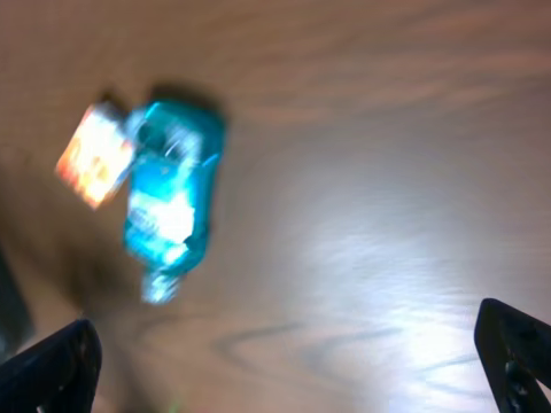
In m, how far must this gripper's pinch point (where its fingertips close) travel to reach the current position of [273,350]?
0.287

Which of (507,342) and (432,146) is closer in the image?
(507,342)

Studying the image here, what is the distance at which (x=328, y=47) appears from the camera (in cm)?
24.8

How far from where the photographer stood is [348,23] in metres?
0.239

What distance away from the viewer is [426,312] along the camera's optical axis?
0.956 feet

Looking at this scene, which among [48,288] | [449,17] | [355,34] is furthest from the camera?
[48,288]

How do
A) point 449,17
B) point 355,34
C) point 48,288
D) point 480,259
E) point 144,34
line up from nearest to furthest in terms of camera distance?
point 449,17 → point 355,34 → point 480,259 → point 144,34 → point 48,288

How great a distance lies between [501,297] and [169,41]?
31.3 centimetres

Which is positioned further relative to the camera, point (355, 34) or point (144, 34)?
point (144, 34)

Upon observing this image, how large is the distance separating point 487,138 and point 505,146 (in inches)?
0.47

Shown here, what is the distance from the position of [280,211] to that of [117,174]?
0.143 m

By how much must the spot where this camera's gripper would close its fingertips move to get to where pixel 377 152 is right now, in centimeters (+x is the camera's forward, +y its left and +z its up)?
(16.7, -7.2, 7.3)

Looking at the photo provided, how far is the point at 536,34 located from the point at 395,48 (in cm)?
7.6

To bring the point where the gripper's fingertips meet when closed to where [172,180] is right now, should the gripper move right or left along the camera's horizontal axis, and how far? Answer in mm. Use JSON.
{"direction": "left", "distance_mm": 79}

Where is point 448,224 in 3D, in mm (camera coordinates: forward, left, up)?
(262, -122, -13)

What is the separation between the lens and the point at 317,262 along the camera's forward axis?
31.0 centimetres

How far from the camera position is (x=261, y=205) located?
1.015ft

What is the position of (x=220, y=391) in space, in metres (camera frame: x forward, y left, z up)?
(0.411, 0.060, -0.205)

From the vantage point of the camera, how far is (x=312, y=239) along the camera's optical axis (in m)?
0.304

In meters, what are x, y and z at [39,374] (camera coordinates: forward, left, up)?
(0.073, 0.047, -0.033)

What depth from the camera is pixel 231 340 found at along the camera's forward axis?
377 millimetres

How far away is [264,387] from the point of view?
1.262 feet

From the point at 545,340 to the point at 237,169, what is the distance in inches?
10.04

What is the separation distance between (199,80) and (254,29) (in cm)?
5.9

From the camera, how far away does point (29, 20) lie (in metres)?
0.325

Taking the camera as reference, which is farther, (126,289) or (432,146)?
(126,289)

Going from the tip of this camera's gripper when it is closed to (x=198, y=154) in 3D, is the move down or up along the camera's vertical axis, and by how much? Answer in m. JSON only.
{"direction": "up", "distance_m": 0.073}
